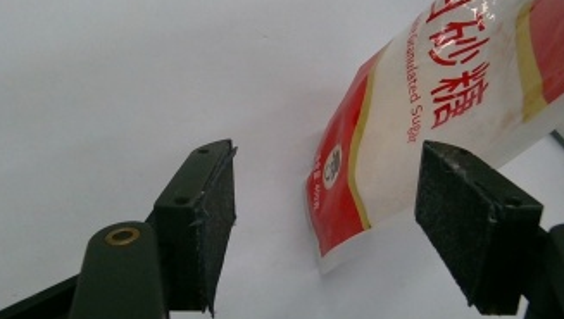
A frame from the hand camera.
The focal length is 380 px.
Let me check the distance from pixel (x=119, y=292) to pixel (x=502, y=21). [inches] 5.3 in
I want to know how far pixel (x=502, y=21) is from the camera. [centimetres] 12.1 cm
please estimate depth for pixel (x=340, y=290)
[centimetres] 19.4 cm
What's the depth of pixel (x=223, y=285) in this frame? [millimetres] 178 mm
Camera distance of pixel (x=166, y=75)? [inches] 8.7 in
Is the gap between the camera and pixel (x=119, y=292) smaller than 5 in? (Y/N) Y
